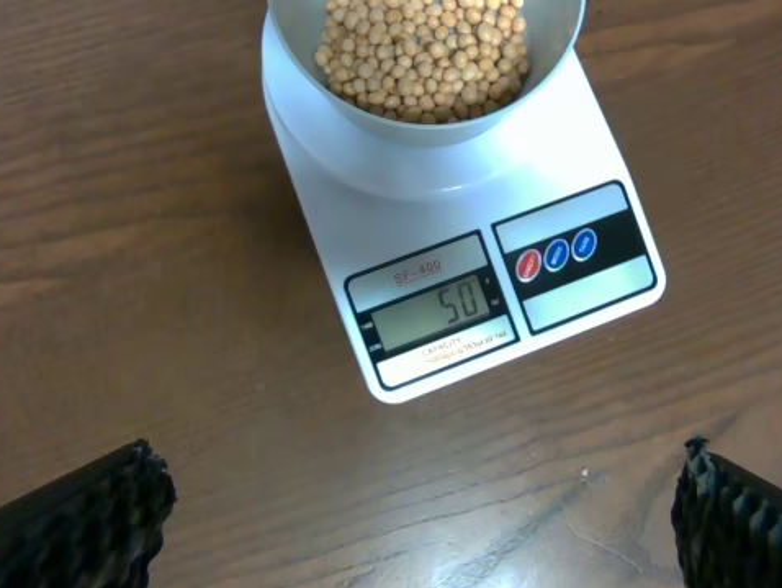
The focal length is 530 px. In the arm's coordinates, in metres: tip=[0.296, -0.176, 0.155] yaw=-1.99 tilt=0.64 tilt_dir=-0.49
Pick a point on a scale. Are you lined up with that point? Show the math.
Scale: pixel (328, 221)
Spot straight below the gripper: (405, 426)
Error right in the image ≈ -0.037 m
Error up in the image ≈ 0.093 m
Image right, in the arm's axes = (cos(yaw), sin(yaw)) = (cos(-1.99), sin(-1.99)) = (-0.407, -0.913)
Image up, in the arm's axes = (-sin(yaw), cos(yaw)) = (0.913, -0.407)
Move = error right × image right + error up × image up = -0.037 × (-0.407, -0.913) + 0.093 × (0.913, -0.407) = (0.100, -0.004) m
Goal = tip + move = (0.296, -0.176) + (0.100, -0.004) = (0.396, -0.180) m
Length of the move = √(0.100² + (-0.004)²) = 0.100 m
Lined up (within 0.02 m)? 0.100 ≥ 0.02, so no
